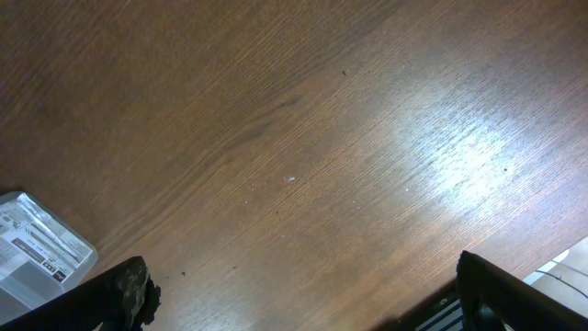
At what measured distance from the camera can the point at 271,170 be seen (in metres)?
0.326

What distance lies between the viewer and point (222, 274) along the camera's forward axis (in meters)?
0.363

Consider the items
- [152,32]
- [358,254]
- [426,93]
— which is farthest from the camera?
[358,254]

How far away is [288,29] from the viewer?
284mm

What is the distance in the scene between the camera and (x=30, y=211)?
301 millimetres

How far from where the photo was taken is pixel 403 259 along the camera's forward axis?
0.372 meters

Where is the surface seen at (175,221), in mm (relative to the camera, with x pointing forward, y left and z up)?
(338, 132, -64)

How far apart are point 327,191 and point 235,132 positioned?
4.74 inches

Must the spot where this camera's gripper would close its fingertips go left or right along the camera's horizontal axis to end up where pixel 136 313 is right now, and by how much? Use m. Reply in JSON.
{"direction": "left", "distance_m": 0.044}

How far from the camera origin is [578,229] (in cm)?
37.3

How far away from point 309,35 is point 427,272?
32.1cm

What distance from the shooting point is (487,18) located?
29.1 cm

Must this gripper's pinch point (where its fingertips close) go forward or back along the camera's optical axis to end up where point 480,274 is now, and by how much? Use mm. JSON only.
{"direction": "back", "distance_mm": 18}

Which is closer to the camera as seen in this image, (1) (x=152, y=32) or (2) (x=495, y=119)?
(1) (x=152, y=32)

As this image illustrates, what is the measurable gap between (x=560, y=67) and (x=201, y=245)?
43.7cm

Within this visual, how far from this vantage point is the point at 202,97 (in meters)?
0.298

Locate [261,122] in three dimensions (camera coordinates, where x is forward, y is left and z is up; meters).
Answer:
(0.309, 0.031, 0.043)

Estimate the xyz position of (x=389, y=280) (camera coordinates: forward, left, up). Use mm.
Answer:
(380, -125, -149)

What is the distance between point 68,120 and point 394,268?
0.403 meters

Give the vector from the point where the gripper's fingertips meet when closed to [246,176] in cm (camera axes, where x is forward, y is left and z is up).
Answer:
(23.1, 4.9, 2.1)

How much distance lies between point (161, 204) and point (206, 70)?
0.509ft

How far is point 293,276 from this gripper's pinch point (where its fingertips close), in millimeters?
294

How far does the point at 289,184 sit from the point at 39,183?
0.881 ft

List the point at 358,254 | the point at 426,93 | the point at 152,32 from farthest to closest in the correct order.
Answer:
the point at 358,254
the point at 426,93
the point at 152,32

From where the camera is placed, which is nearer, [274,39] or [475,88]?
[274,39]

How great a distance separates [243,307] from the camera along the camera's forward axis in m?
0.379

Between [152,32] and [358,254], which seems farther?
[358,254]
